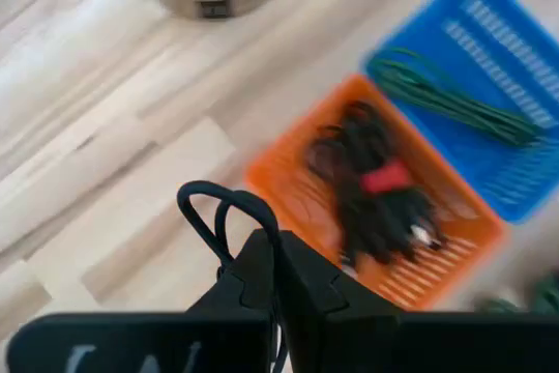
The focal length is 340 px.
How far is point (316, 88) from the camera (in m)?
0.296
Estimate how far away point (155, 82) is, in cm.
29.9
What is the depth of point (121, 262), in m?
0.289
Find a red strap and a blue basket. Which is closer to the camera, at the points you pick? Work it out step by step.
Red strap: pixel (390, 177), depth: about 24.4 cm
Blue basket: pixel (477, 36), depth: about 26.9 cm
Comparison: 24.4 < 26.9
Closer: red strap
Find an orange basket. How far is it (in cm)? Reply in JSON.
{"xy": [411, 284], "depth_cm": 24.7}
